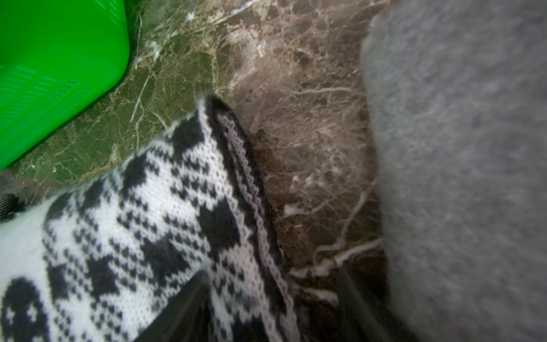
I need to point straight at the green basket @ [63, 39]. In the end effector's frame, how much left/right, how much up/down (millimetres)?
left 144 / up 105

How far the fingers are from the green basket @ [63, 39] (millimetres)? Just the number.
201

